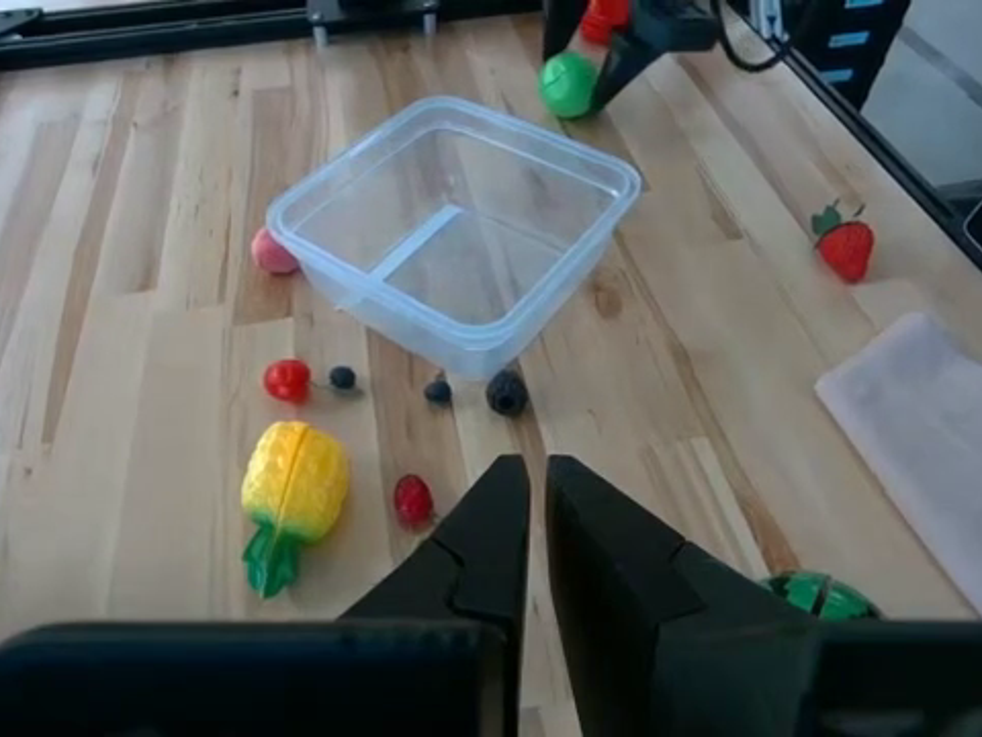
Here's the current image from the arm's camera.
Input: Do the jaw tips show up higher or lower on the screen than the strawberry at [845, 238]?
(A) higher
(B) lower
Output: (B)
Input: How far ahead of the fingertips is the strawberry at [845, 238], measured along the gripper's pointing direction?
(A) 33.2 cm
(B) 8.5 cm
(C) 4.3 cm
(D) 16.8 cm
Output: (A)
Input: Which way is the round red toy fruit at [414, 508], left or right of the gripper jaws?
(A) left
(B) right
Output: (A)
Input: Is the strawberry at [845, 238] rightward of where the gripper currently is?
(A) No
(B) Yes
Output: (B)
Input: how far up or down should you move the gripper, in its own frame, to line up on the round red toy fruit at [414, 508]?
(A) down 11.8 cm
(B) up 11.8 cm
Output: (A)
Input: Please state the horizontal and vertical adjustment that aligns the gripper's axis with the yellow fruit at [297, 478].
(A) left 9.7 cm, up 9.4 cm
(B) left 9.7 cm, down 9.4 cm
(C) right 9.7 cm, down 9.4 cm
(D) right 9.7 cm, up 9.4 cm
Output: (B)
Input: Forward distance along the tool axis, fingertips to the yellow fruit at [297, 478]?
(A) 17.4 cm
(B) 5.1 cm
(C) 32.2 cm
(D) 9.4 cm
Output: (A)
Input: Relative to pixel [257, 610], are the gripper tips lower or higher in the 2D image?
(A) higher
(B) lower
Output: (A)
